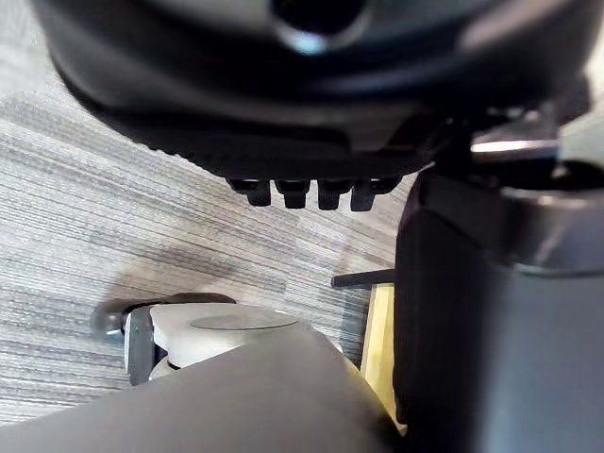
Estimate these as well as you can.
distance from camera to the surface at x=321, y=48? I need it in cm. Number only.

3.8

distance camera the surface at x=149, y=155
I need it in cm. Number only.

41.8

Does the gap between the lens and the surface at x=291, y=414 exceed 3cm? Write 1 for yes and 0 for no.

1

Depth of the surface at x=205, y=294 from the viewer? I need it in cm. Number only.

43.0

